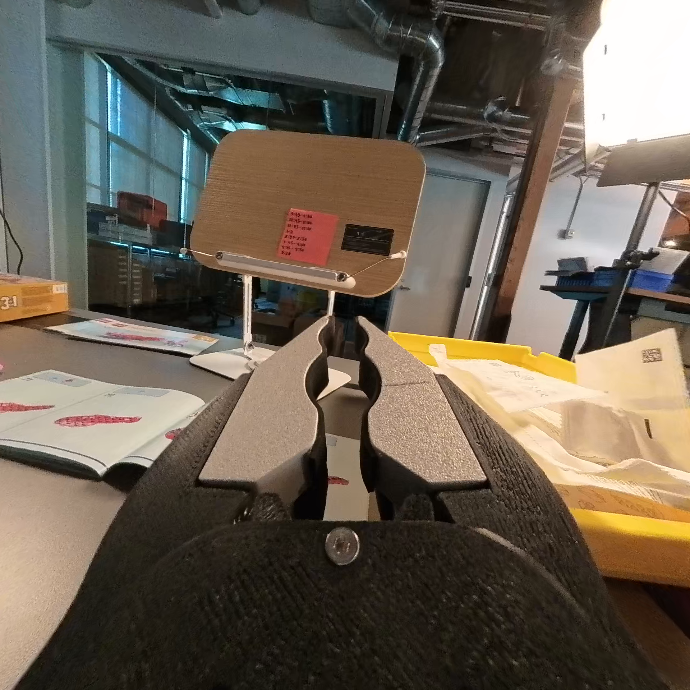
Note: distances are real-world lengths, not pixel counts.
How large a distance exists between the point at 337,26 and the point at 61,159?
8.943 ft

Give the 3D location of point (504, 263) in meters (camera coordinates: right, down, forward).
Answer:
(1.456, -0.747, 2.644)

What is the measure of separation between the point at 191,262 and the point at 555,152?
15.000ft

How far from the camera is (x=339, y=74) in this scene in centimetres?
239.8

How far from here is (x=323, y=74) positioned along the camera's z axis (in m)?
2.40

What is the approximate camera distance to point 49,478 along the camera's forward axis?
0.19m

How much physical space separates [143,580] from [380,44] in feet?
10.52

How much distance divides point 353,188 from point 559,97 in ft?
10.13

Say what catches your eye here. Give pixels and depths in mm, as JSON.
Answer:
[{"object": "wooden book stand", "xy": [313, 212], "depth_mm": 432}, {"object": "yellow box", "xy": [30, 298], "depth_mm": 510}, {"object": "yellow bin", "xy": [485, 345], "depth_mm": 424}]

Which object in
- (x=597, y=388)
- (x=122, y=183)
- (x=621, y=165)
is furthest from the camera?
(x=122, y=183)

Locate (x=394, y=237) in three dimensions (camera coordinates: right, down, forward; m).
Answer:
(0.069, -0.152, 0.408)

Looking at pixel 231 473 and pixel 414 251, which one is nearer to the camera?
pixel 231 473

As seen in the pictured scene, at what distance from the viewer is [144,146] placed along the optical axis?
409.0cm

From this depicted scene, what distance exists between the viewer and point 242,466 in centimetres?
6.8

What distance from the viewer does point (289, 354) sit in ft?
0.35

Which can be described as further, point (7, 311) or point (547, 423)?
point (7, 311)

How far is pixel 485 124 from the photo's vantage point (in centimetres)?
294.1

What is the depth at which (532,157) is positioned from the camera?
8.060ft
